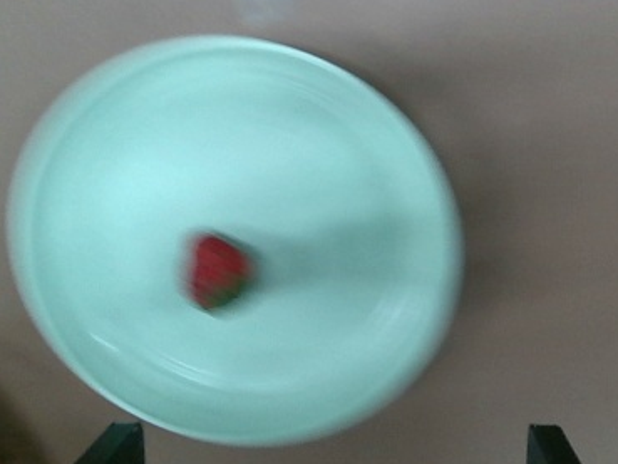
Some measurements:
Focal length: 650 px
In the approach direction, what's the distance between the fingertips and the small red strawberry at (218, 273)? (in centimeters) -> 13.7 centimeters.
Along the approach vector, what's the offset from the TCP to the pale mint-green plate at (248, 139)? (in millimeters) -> 141 millimeters.
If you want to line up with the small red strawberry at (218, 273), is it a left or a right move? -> Left.
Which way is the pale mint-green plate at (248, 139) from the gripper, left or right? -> Left.
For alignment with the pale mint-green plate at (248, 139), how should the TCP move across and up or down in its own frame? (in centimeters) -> Left 5.0 centimeters / up 7.5 centimeters.
